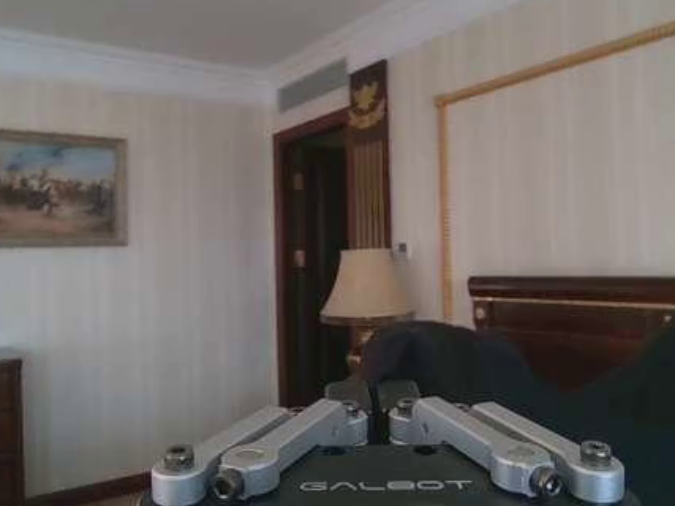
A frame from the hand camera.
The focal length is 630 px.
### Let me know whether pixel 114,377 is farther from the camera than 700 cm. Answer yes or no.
No.

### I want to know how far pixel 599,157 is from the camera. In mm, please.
From where the picture was taken, pixel 599,157 is about 2129 mm away.

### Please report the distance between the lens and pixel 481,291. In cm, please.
The distance from the camera to pixel 481,291 is 249.3 cm.

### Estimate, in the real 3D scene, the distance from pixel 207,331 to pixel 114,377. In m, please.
The distance separating pixel 207,331 and pixel 114,377 is roughly 0.592 m.

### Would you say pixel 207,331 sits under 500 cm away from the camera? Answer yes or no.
Yes.

